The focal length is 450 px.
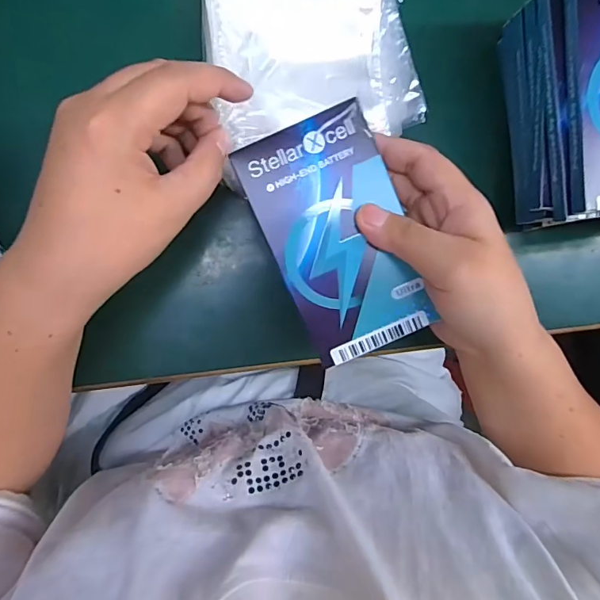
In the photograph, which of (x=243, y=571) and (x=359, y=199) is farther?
(x=359, y=199)

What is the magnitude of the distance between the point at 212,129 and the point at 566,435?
0.888ft

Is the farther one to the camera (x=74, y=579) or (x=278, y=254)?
(x=278, y=254)

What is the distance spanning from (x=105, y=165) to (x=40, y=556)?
7.02 inches

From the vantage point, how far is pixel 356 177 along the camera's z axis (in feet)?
0.817

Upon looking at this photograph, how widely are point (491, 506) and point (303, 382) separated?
0.590 feet

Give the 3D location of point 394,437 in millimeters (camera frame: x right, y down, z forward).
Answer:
(57, 83, 269)

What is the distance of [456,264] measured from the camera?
0.727ft

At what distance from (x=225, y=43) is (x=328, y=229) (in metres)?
0.138

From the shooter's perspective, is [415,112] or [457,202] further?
[415,112]

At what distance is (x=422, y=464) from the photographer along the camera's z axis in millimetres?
244

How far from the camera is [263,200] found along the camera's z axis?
0.820ft

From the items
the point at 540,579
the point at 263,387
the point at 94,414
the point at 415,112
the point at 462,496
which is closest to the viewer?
the point at 540,579

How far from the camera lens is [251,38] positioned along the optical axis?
11.42 inches

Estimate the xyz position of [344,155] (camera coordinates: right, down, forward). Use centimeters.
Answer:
(2.4, -7.9, 24.7)

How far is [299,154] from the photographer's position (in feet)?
0.811

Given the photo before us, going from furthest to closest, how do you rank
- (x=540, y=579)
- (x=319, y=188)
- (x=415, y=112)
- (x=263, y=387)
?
(x=263, y=387) > (x=415, y=112) > (x=319, y=188) > (x=540, y=579)

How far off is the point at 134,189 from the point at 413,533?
7.92 inches

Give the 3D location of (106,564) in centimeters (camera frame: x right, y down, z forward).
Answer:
(-8.4, 11.5, 19.6)

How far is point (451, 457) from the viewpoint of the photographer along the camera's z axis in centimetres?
25.3

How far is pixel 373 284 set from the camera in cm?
25.8

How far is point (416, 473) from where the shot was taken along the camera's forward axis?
0.238 metres

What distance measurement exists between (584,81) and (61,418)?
0.357 metres
